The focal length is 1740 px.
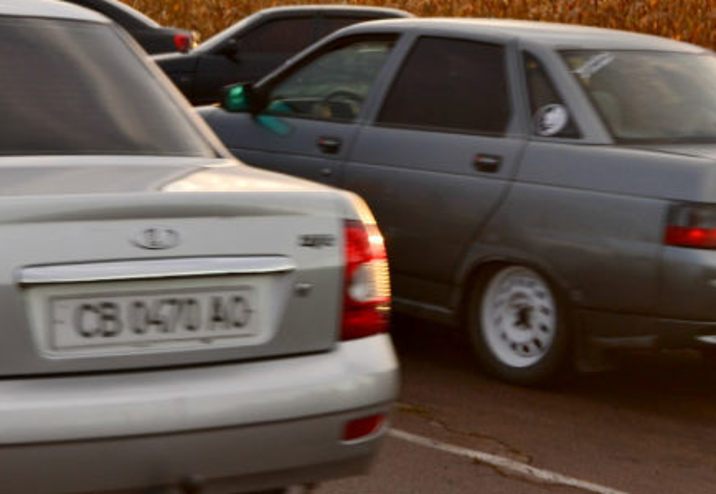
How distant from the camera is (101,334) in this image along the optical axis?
161 inches

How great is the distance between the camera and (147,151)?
15.9ft

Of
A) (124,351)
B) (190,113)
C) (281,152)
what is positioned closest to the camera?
(124,351)

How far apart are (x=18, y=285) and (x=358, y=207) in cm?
110

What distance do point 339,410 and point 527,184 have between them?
3.71 m

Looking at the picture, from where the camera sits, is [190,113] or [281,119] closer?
[190,113]

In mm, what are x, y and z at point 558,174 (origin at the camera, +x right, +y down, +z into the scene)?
(906, -329, 7918)

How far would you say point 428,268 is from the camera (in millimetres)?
8378

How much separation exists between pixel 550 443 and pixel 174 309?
10.0 ft

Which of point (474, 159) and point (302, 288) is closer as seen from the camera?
point (302, 288)

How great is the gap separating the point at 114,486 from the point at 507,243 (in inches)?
165

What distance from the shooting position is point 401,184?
336 inches

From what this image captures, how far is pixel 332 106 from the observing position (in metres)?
9.12

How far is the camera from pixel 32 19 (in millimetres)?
5234

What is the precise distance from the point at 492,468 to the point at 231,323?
2.38 meters

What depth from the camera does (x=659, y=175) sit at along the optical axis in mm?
7548

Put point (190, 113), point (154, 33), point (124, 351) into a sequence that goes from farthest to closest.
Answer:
point (154, 33)
point (190, 113)
point (124, 351)

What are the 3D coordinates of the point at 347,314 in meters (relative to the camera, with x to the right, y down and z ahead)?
(-0.03, 0.18, 4.59)

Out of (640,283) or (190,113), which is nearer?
(190,113)

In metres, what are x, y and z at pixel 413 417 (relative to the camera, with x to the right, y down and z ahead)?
(0.23, 0.70, 7.27)

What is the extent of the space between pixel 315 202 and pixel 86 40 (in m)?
1.11

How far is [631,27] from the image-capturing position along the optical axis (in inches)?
712

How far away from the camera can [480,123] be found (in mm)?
8370
